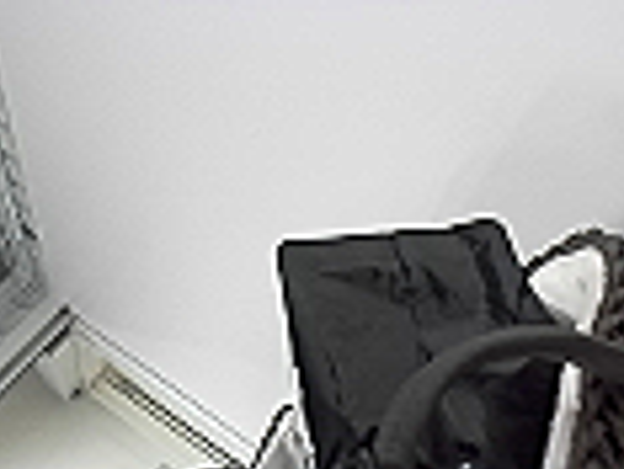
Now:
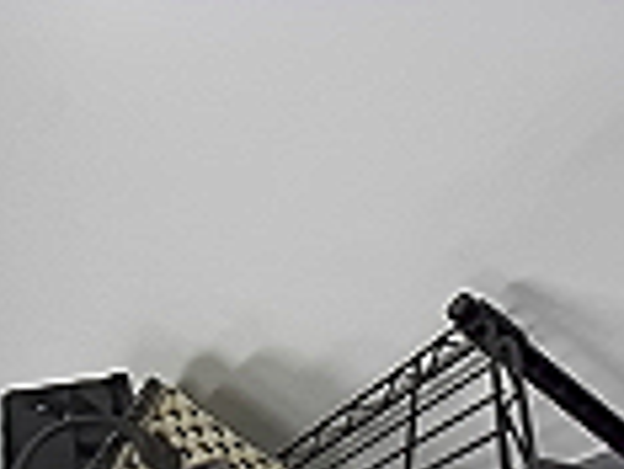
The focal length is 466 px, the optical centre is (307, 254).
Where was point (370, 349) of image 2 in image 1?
out of view
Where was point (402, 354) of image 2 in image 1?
out of view
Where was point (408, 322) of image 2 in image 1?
out of view
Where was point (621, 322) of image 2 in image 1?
out of view
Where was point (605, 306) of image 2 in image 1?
out of view
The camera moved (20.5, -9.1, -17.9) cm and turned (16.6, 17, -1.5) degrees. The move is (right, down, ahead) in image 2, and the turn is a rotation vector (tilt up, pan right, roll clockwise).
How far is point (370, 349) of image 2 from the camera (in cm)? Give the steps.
Same point in image 1: out of view, so can't triangulate
Estimated depth ≈ 46.3 cm
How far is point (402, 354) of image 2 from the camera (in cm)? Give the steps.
Same point in image 1: out of view, so can't triangulate
Estimated depth ≈ 45.8 cm
